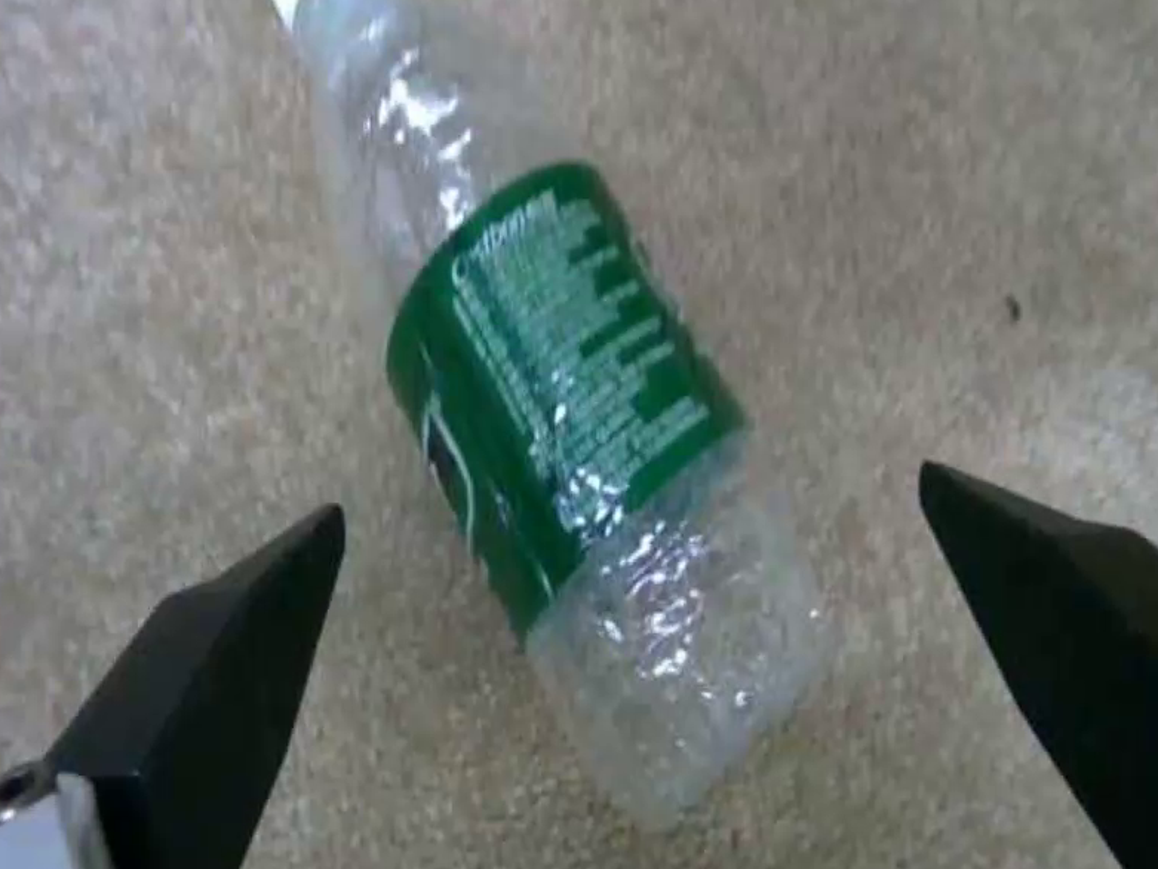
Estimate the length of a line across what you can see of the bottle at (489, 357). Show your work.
Real size ≈ 5.4 cm
Opposite edges: (401, 404), (650, 272)
Size in pixels = sqrt((650 - 401)^2 + (404 - 272)^2) = 282 px
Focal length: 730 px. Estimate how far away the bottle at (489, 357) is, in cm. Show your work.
Depth = focal length * real size / size in pixels = 730 * 5.4 / 282 = 14.0 cm
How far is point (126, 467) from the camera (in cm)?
17.6
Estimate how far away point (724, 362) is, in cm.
19.9
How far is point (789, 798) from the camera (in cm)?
17.1
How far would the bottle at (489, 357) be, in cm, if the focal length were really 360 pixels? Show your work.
Depth = focal length * real size / size in pixels = 360 * 5.4 / 282 = 6.9 cm
